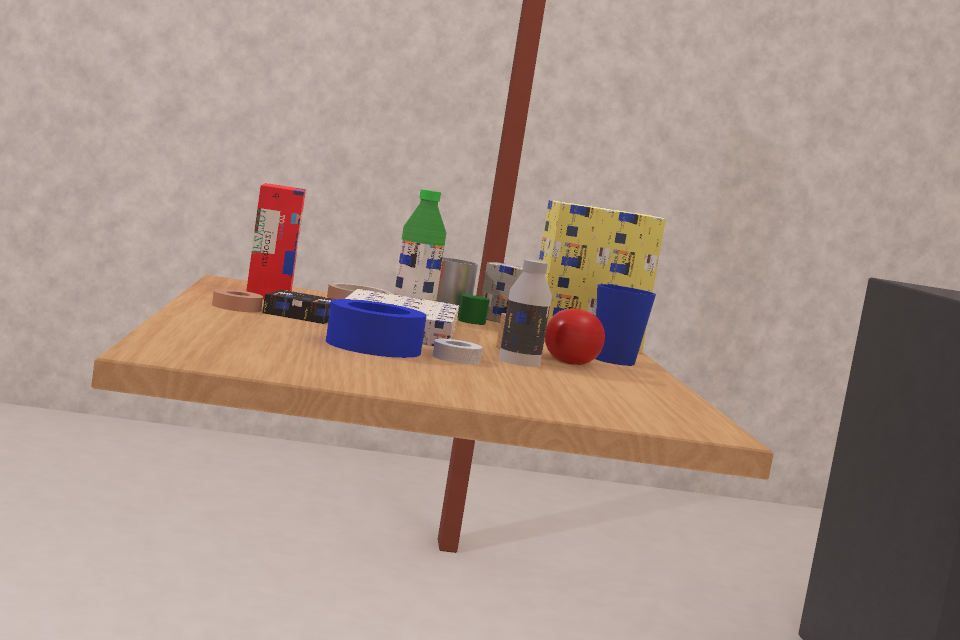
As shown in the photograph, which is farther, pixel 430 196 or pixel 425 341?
pixel 430 196

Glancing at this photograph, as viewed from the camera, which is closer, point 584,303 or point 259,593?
point 584,303

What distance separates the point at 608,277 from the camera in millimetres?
1791

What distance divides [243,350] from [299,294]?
1.122 ft

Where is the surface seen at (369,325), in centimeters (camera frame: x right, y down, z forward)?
(-12.7, 0.6, 143.2)

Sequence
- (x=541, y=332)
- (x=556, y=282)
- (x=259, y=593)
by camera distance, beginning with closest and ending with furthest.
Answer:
1. (x=541, y=332)
2. (x=556, y=282)
3. (x=259, y=593)

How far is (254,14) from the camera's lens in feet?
13.600

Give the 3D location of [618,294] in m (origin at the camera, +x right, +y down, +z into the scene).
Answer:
(0.184, -0.034, 1.651)

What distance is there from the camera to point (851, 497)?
2.975m

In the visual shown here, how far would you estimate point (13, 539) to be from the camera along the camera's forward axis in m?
2.973

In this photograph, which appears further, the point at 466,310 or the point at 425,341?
the point at 466,310

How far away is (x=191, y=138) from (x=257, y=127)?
224 mm

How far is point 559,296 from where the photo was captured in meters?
1.777

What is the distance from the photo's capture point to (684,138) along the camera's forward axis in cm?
435.1

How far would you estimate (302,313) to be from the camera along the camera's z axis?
5.308 ft

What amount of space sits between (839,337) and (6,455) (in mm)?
2852

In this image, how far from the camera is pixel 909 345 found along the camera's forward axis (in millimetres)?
2786

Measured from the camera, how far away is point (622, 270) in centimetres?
179.5

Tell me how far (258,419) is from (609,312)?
9.390 ft

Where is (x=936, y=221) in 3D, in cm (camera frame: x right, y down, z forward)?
(165.0, -35.6, 448.6)

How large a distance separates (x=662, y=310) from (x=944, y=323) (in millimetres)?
1824

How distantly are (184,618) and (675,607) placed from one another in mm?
1287

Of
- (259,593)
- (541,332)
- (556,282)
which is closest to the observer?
(541,332)
